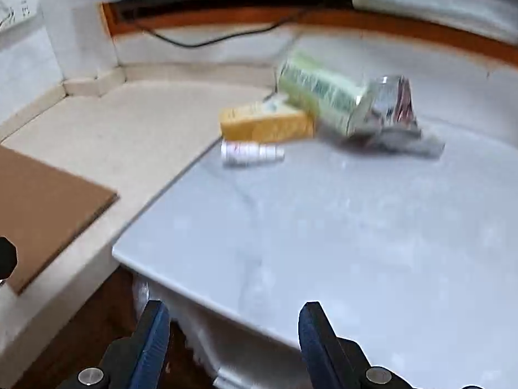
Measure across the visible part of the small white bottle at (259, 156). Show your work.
True span ≈ 7.4 cm
Edge pixels: (220, 152), (284, 159)
Span in pixels = √((284 - 220)² + (159 - 152)²) = 64 px
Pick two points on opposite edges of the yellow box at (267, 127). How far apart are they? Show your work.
True span ≈ 5.1 cm
Edge pixels: (264, 102), (269, 143)
Span in pixels = √((269 - 264)² + (143 - 102)²) = 41 px
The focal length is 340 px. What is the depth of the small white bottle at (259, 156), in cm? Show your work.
Depth = focal length × true span / span in pixels = 340 × 7.4 / 64 = 39.3 cm
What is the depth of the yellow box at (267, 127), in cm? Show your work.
Depth = focal length × true span / span in pixels = 340 × 5.1 / 41 = 42.3 cm
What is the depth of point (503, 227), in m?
0.27
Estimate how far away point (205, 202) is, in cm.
35.8
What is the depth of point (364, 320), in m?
0.24
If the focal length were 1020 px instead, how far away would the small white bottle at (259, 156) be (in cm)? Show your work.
Depth = focal length × true span / span in pixels = 1020 × 7.4 / 64 = 117.9 cm
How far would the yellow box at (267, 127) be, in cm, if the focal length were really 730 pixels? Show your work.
Depth = focal length × true span / span in pixels = 730 × 5.1 / 41 = 90.8 cm
